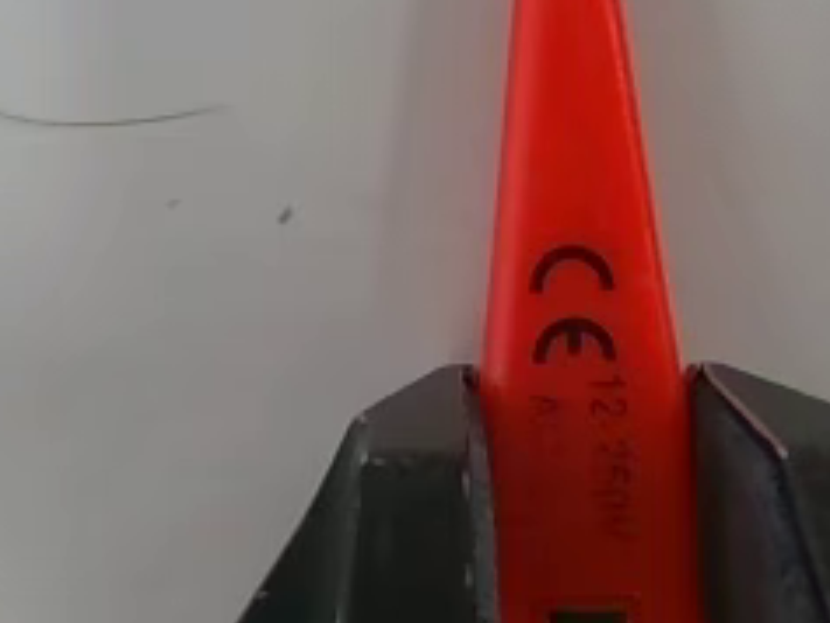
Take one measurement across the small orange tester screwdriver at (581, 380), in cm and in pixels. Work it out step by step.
Actual size ≈ 1.4 cm
Edges: (481, 382), (684, 378)
Apparent size = √((684 - 481)² + (382 - 378)²) = 203 px
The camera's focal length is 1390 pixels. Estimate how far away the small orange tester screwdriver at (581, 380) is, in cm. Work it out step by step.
Distance = focal length · actual size / apparent size = 1390 · 1.4 / 203 = 9.6 cm
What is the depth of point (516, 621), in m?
0.097
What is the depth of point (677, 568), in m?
0.096
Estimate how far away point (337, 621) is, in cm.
7.0
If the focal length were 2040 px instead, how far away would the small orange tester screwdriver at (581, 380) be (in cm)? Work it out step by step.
Distance = focal length · actual size / apparent size = 2040 · 1.4 / 203 = 14.1 cm
